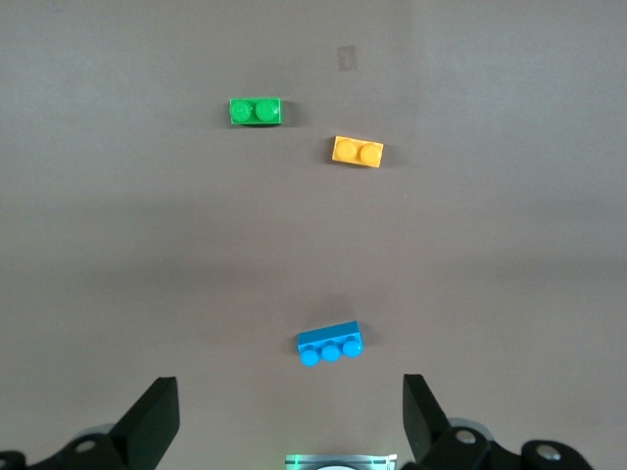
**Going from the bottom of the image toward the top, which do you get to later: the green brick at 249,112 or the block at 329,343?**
The green brick

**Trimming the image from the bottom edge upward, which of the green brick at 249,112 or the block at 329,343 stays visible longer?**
The green brick

